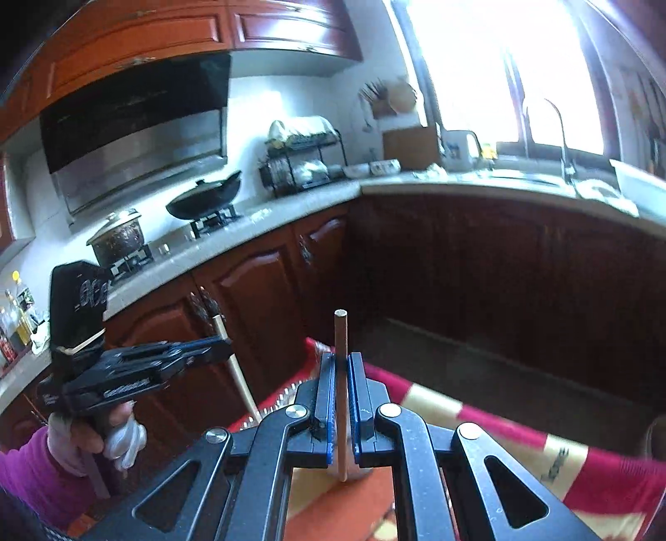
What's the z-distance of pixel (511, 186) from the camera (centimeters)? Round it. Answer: 62
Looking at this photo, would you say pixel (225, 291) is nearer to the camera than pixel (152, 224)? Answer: yes
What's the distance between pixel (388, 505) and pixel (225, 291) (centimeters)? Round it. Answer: 75
